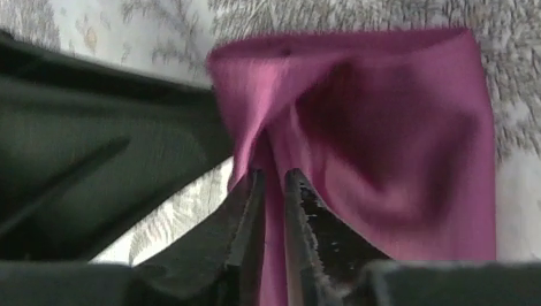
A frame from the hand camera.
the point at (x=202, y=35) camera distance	0.19 m
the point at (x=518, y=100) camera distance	0.13 m
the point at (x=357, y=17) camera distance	0.15 m
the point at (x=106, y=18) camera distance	0.22 m
